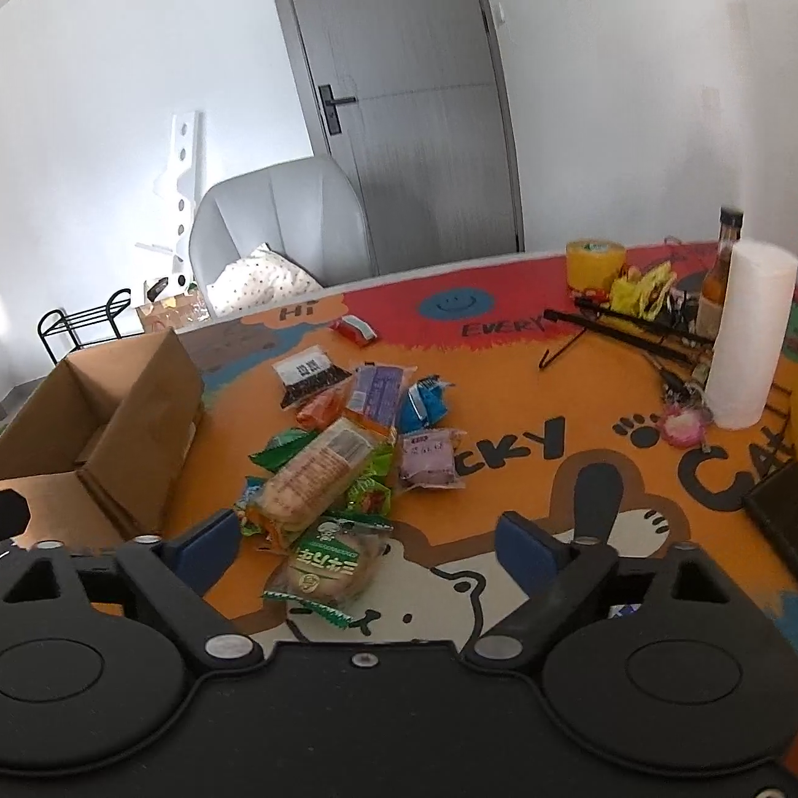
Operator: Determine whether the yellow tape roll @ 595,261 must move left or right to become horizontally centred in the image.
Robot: Left
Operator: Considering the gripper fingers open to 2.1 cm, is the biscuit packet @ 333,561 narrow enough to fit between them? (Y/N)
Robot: N
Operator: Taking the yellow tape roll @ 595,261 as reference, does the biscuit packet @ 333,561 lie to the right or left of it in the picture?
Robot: Left
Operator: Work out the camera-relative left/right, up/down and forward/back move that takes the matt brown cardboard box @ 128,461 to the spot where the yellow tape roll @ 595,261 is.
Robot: Right by 43.9 cm, up by 20.8 cm, forward by 17.3 cm
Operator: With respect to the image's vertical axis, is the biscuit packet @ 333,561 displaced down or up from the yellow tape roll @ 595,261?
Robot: Down
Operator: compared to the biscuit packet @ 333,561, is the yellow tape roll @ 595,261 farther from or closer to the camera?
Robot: Farther
